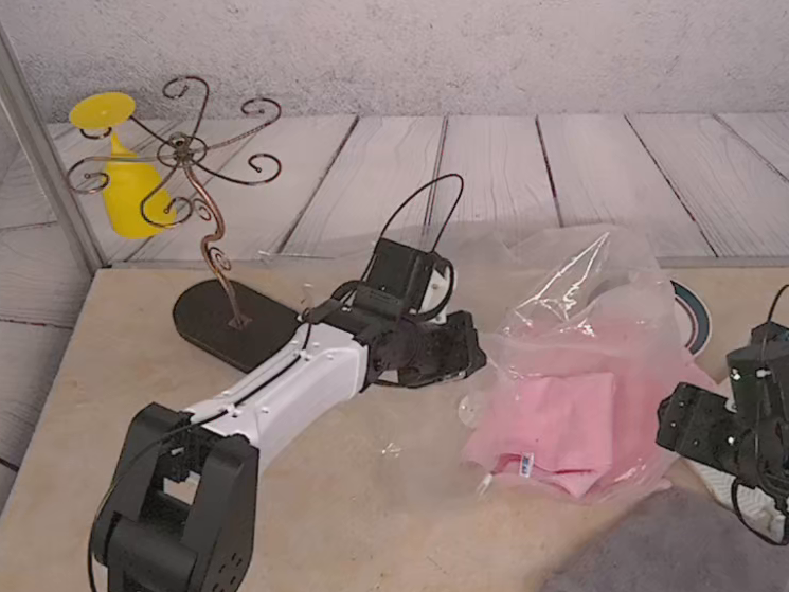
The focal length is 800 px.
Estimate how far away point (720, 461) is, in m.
0.728
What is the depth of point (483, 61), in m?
1.025
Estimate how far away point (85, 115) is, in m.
0.940
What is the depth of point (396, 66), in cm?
103.1
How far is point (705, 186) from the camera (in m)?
1.173
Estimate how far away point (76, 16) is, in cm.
96.7
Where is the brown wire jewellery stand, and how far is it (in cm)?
(184, 149), 92.0 cm
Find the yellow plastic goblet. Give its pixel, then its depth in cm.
(133, 189), 98.1 cm
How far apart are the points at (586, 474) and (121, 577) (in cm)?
52.2
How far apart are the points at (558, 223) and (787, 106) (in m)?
0.349
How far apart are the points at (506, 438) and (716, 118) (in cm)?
52.2
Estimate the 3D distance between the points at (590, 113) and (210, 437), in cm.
74.1
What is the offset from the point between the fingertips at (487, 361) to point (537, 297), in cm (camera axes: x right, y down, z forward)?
6.4, -7.7, 3.9
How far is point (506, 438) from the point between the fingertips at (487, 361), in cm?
12.3
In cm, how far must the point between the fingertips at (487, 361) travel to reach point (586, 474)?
17.1
